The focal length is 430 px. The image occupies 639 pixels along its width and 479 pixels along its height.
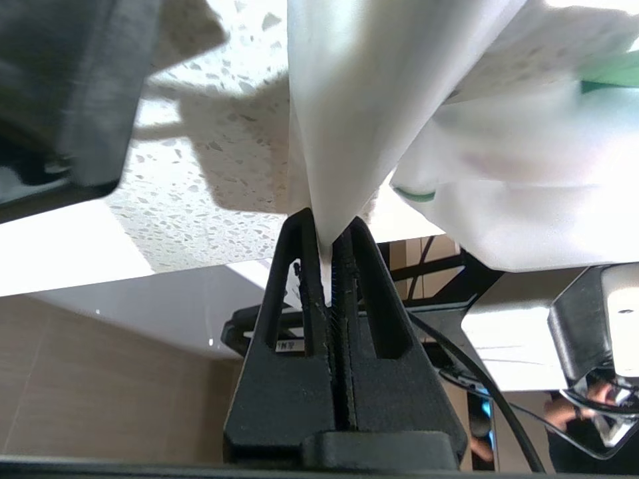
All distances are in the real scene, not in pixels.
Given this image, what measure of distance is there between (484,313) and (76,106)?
27.4cm

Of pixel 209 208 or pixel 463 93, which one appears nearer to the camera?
pixel 463 93

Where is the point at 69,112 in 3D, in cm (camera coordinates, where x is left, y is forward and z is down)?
(3.4, 5.6, -1.7)

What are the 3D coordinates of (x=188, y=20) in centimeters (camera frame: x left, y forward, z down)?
(2.8, 9.0, -4.7)

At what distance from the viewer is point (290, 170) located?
0.454 feet

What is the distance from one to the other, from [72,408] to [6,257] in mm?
1527

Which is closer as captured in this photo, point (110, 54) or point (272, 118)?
point (110, 54)

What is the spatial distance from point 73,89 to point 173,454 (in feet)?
6.943

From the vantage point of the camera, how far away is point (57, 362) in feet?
4.631

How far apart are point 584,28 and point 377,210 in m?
0.083

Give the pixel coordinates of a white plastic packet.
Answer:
(353, 100)

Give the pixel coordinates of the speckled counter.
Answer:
(208, 165)

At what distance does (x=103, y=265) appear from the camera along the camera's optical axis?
224 millimetres

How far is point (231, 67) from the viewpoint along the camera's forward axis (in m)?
0.102

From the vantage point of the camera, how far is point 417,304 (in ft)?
1.021

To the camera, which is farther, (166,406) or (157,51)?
(166,406)

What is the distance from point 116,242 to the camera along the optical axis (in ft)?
0.635

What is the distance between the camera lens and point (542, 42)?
0.091 meters

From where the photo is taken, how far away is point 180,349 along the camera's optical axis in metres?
1.926
